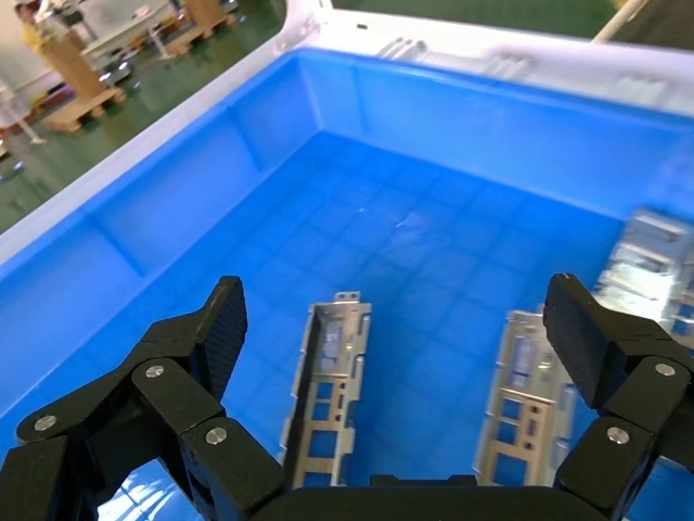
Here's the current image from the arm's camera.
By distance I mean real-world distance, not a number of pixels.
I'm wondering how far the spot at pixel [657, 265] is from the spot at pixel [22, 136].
222.2 inches
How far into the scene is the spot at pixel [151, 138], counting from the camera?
17.7 inches
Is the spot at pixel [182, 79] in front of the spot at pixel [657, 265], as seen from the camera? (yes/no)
no
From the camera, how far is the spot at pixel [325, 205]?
14.2 inches
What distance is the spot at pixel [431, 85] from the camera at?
12.6 inches
